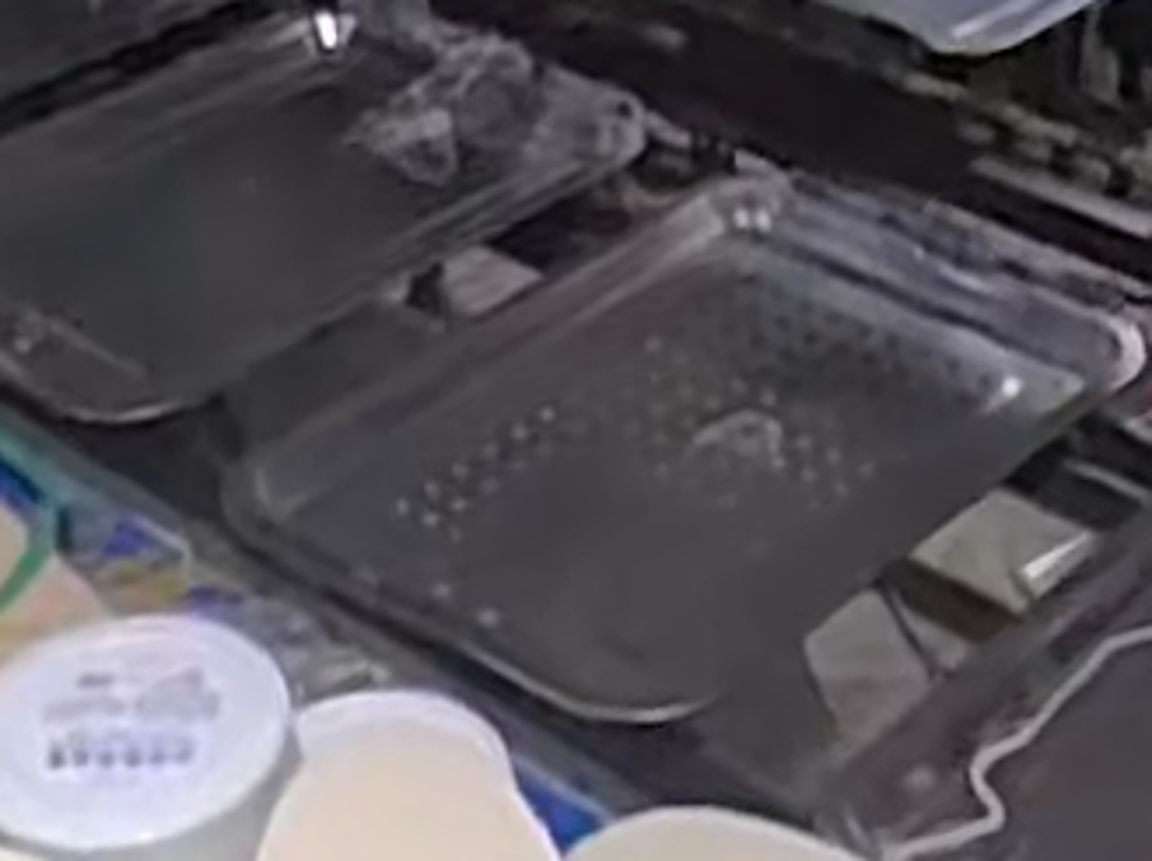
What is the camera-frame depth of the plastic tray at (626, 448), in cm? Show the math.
Edge pixels: (224, 505), (1143, 351)
Real span parallel to the image plane ≈ 41.9 cm
Apparent span = √((1143 - 224)² + (505 - 351)²) = 932 px
Focal length ≈ 2310 px
Distance from the camera = focal length · real span / apparent span = 2310 · 41.9 / 932 = 103.9 cm
